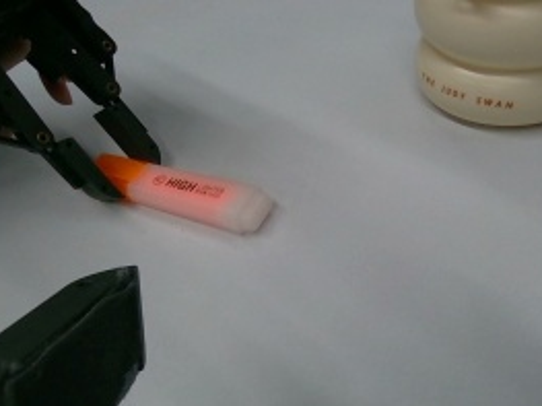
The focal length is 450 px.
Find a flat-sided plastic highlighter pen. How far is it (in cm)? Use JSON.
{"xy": [227, 205], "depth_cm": 21.5}
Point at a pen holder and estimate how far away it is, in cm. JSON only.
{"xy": [516, 56], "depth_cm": 19.8}
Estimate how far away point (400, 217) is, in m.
0.209
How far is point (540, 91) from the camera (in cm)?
20.9
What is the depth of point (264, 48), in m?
0.340
